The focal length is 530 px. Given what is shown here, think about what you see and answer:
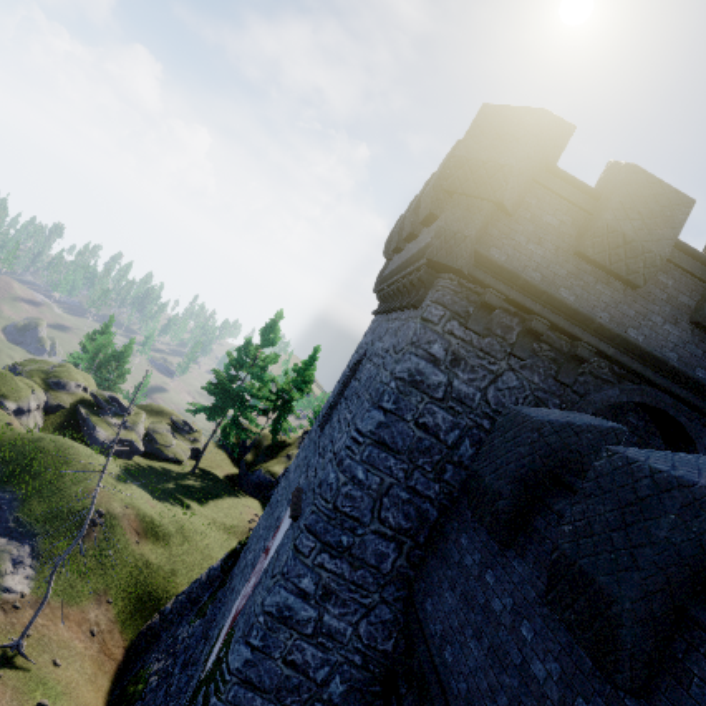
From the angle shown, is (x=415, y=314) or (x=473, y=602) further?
(x=415, y=314)

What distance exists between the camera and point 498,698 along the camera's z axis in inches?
251

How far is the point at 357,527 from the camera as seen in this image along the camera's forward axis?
1019 centimetres

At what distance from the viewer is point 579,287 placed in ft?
32.0

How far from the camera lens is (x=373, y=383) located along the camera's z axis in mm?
11390

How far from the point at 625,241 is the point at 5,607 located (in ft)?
66.2

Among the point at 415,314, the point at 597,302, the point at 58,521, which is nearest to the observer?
the point at 597,302

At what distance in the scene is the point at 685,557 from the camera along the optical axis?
15.1 ft

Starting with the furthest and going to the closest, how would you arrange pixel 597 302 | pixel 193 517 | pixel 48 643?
pixel 193 517 → pixel 48 643 → pixel 597 302

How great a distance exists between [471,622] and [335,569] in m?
3.23

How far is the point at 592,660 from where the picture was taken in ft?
17.5

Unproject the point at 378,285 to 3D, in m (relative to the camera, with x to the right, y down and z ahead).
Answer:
(0.98, -2.58, 19.75)

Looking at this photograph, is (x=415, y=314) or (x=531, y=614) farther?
(x=415, y=314)

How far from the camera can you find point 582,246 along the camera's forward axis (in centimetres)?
942

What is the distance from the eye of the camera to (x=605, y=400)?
10.3m

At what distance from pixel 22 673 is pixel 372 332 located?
13.8 m

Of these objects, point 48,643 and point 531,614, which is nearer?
point 531,614

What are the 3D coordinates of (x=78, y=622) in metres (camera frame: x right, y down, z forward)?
(-9.18, 8.93, 18.58)

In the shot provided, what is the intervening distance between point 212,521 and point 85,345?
46.4m

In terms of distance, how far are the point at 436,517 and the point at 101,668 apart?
575 inches

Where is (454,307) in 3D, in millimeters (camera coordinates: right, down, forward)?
(1955, -904, 10097)

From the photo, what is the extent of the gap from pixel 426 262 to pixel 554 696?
731cm

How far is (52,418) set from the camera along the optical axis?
110ft
